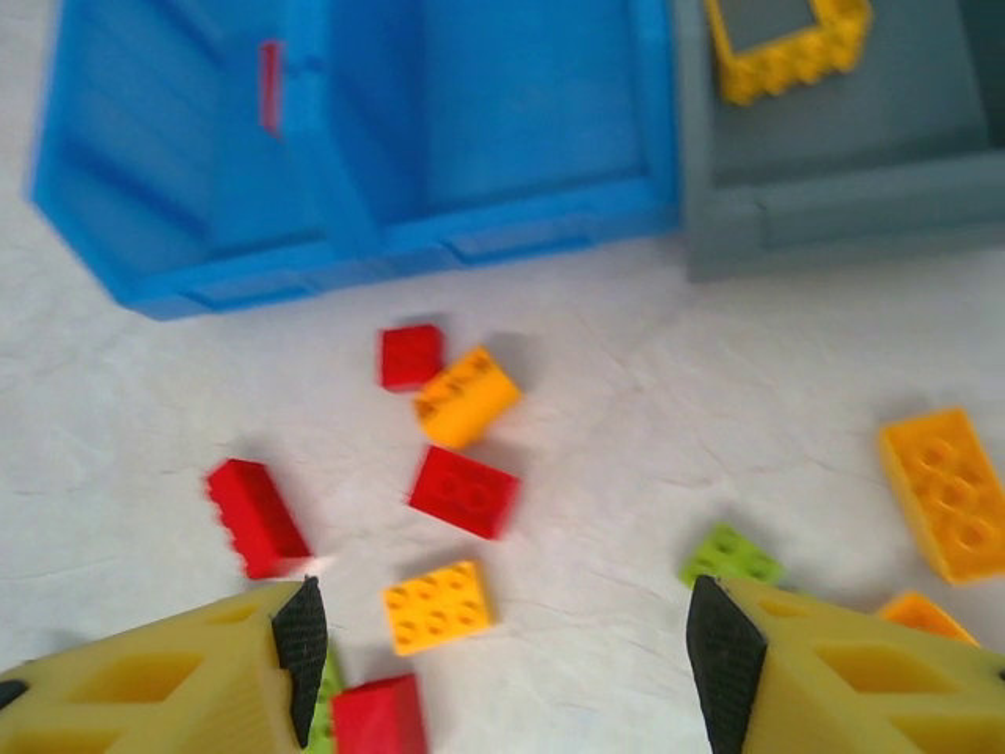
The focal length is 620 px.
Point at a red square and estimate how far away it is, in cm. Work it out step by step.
Pixel: (473, 495)
Opposite edges: (419, 475), (510, 511)
Size in the image = √((510 − 419)² + (511 − 475)²) = 98 px
Actual size ≈ 4.8 cm
Depth = focal length × actual size / size in the image = 620 × 4.8 / 98 = 30.4 cm
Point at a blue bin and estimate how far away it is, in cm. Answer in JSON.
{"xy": [462, 134], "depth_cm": 36.7}
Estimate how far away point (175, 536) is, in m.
0.36
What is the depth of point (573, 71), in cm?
35.6
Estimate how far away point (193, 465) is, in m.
0.37
